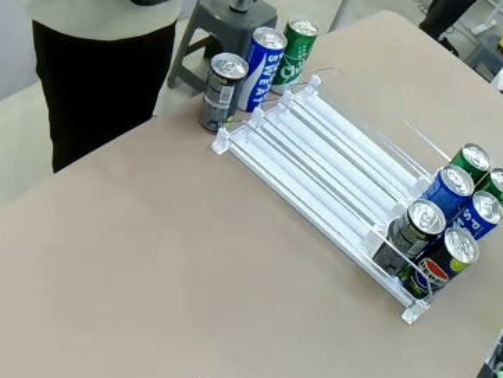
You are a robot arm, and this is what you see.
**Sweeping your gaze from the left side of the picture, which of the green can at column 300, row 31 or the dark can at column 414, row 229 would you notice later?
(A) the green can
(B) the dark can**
B

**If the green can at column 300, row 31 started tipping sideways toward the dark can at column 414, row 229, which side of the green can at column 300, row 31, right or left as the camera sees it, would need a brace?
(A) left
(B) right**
B

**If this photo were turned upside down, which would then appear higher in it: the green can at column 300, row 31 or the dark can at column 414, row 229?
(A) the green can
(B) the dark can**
B

